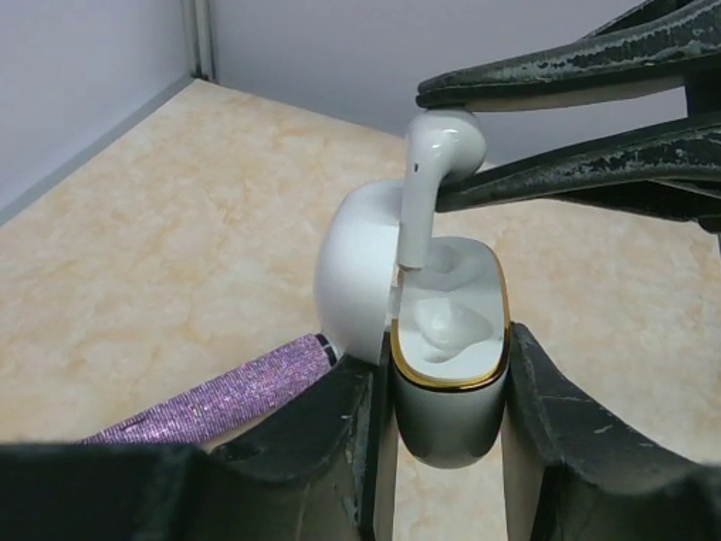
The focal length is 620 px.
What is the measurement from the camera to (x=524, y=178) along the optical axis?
10.8cm

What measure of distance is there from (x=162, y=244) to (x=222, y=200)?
85 millimetres

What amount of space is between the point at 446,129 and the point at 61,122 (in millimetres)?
695

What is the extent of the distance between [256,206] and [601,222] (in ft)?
1.297

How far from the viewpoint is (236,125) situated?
77.9cm

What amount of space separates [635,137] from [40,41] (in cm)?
68.3

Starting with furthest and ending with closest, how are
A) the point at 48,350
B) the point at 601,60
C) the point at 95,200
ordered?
the point at 95,200 > the point at 48,350 > the point at 601,60

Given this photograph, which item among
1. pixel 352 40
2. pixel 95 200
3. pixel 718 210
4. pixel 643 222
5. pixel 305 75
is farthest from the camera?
pixel 305 75

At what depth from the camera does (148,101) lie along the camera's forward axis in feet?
2.672

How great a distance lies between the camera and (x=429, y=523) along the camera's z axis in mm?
434

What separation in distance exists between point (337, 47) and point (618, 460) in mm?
811

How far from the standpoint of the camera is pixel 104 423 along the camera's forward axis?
479mm

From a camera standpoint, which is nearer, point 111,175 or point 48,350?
point 48,350

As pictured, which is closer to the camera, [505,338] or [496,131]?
[505,338]

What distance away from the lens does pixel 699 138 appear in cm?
9.6

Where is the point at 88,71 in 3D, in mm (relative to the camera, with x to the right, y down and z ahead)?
(-295, -219, 717)

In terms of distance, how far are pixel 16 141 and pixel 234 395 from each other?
0.387m

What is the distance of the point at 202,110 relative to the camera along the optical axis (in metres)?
0.800

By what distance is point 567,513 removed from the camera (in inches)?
2.42

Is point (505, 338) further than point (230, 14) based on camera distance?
No

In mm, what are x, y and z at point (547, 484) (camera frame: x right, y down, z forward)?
(22, 26, 71)

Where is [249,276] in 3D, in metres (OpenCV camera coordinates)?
(-0.102, 0.005, 0.596)

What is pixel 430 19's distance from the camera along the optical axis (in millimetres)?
745
